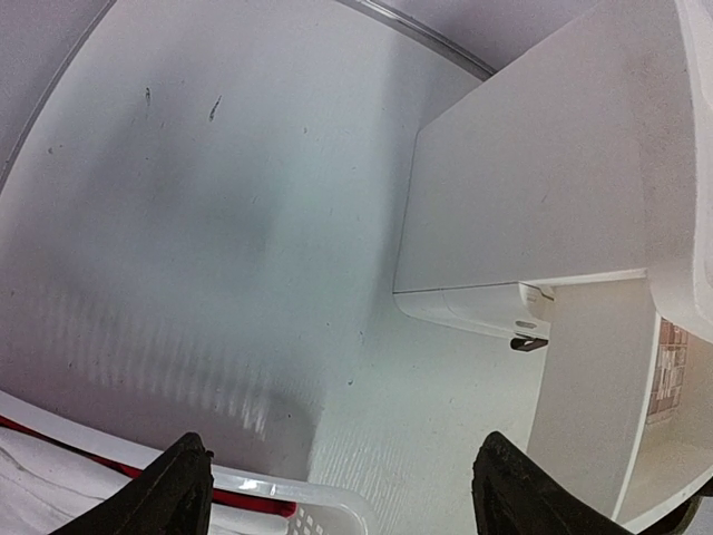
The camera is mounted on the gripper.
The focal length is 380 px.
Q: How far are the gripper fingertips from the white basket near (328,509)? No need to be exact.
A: 15 centimetres
